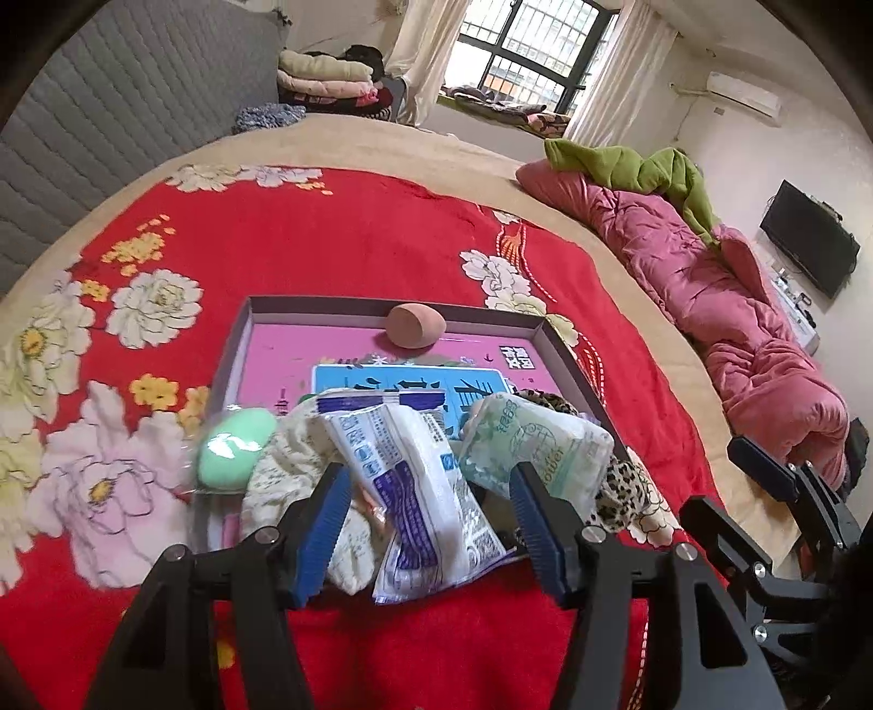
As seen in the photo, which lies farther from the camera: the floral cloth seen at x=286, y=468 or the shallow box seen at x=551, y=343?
shallow box
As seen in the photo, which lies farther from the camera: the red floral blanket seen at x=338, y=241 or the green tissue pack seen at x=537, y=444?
red floral blanket
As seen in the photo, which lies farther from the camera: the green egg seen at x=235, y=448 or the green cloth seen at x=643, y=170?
green cloth
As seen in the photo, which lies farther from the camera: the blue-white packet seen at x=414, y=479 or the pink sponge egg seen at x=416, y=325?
pink sponge egg
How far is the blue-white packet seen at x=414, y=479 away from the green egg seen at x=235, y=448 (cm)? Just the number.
9.0
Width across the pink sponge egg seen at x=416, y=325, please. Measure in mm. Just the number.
54
